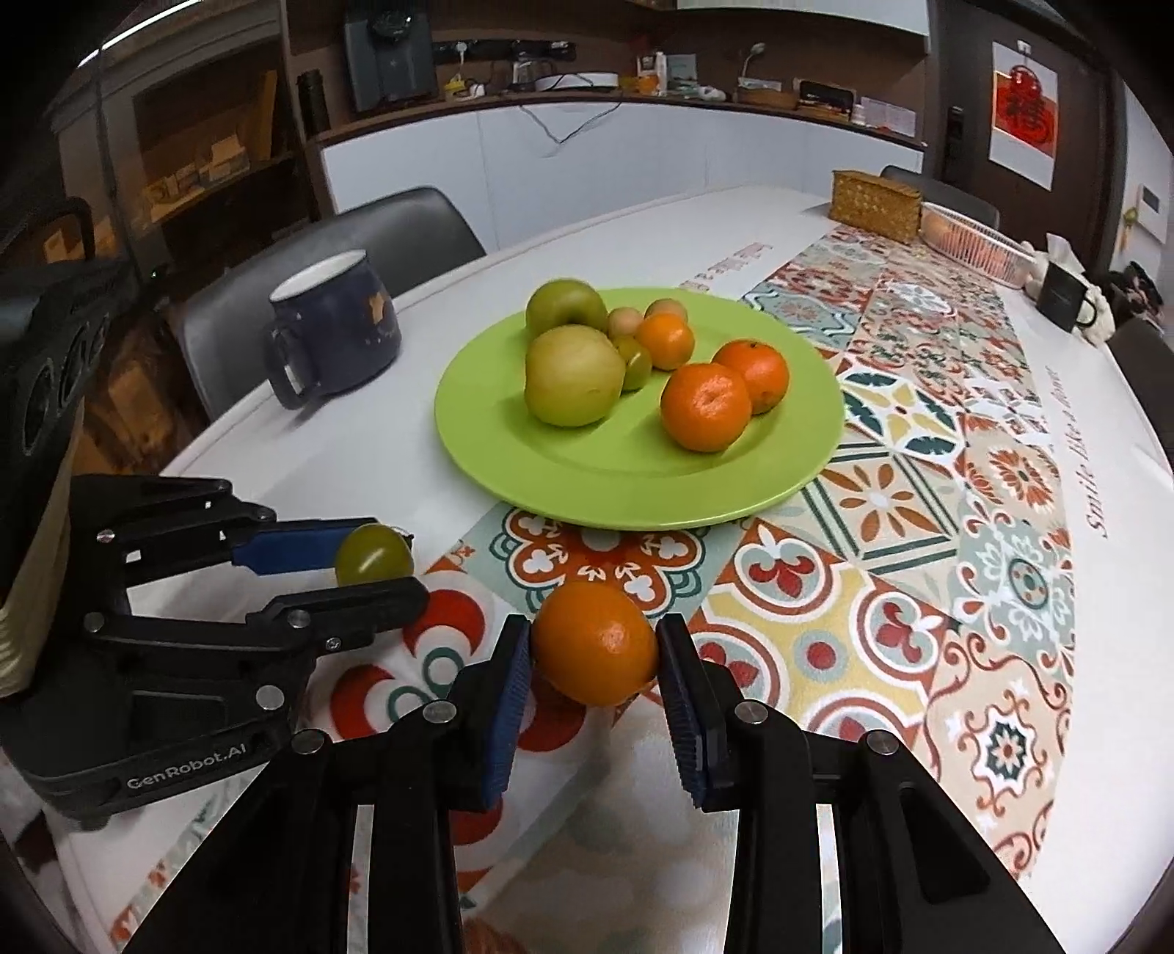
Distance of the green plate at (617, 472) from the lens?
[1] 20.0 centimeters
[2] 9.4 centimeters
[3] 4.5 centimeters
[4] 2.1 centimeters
1
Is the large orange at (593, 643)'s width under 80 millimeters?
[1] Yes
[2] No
1
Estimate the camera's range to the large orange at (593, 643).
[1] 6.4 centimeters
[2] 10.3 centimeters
2
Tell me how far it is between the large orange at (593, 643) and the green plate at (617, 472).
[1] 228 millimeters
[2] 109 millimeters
2
